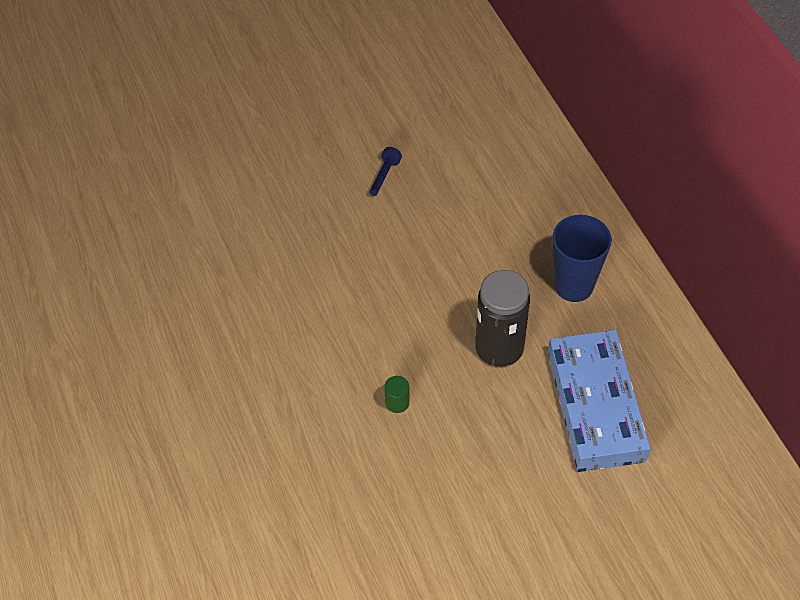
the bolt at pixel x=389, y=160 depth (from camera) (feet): 6
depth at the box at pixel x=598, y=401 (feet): 5
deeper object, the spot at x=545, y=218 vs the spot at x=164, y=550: spot at x=545, y=218
